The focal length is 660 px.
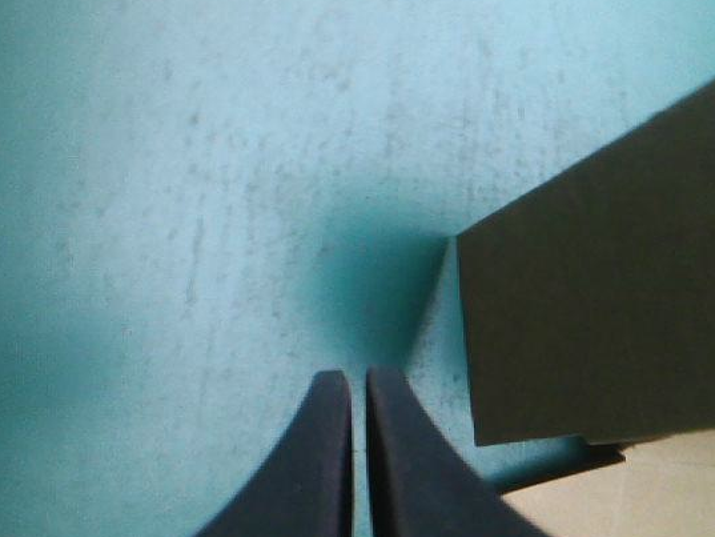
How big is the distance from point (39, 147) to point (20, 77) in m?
0.026

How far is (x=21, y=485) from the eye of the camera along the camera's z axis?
23.1 centimetres

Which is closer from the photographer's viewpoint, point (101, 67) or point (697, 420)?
point (697, 420)

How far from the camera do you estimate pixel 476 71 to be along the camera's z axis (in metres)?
0.340

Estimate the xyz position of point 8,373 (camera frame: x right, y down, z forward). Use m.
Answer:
(-0.121, 0.036, 0.231)

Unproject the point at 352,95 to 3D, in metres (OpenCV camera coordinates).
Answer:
(-0.002, -0.081, 0.304)

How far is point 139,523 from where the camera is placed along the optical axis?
0.249m

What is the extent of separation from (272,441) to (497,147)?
0.186m

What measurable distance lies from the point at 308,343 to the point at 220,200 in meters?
0.072

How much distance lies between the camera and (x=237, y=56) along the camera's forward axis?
0.916 feet

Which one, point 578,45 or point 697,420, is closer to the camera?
point 697,420

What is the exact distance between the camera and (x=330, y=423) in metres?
0.096

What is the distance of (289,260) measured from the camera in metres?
0.284

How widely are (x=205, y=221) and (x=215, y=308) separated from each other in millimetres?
36

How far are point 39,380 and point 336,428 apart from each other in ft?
0.588

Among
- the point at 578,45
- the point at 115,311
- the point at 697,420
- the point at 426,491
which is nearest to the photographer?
the point at 426,491

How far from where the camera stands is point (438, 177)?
324 mm

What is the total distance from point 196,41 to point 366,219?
0.348 ft

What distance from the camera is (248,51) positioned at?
28.2 cm

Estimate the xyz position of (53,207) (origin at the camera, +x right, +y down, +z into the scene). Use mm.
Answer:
(-111, -23, 241)

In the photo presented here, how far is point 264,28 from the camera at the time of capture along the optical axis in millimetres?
286

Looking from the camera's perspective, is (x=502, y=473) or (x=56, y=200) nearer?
(x=56, y=200)

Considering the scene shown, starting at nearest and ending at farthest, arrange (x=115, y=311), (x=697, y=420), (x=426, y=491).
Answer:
(x=426, y=491)
(x=697, y=420)
(x=115, y=311)
